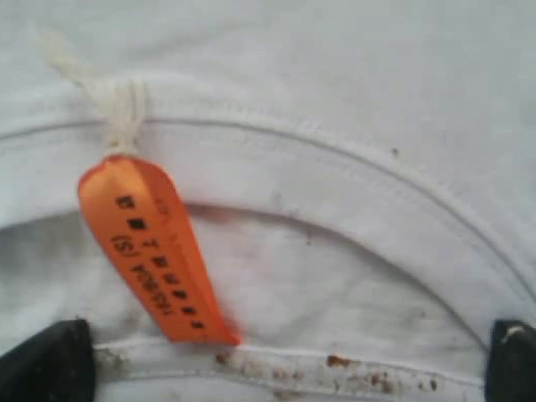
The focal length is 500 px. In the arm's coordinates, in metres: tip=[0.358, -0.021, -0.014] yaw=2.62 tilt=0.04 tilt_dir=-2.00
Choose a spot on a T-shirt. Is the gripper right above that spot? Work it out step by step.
T-shirt: at (394, 169)
Where the gripper would land: (295, 351)
Gap right in the picture ≈ 0.022 m
Gap up in the picture ≈ 0.045 m
Picture right, in the arm's axes = (cos(yaw), sin(yaw)) = (cos(2.62), sin(2.62)) = (-0.867, 0.498)
Picture up, in the arm's axes = (-sin(yaw), cos(yaw)) = (-0.498, -0.867)
Move = gap right · picture right + gap up · picture up = 0.022 · (-0.867, 0.498) + 0.045 · (-0.498, -0.867) = (-0.041, -0.028) m
Goal = tip + move = (0.358, -0.021) + (-0.041, -0.028) = (0.317, -0.049) m
Distance to move = √((-0.041)² + (-0.028)²) = 0.050 m
Lined up (within 0.02 m)? 0.050 ≥ 0.02, so no
